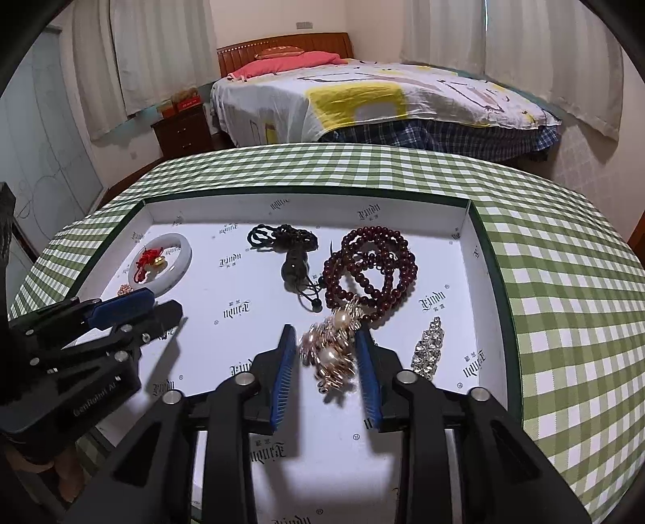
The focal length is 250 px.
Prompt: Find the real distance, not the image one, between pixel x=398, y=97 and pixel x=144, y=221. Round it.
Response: About 51 cm

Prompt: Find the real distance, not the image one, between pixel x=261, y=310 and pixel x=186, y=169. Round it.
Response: About 41 cm

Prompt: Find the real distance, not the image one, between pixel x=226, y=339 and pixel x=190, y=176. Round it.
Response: About 36 cm

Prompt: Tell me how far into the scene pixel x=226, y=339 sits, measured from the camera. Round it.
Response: About 14 cm

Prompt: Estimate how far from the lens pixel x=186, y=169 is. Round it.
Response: About 40 cm

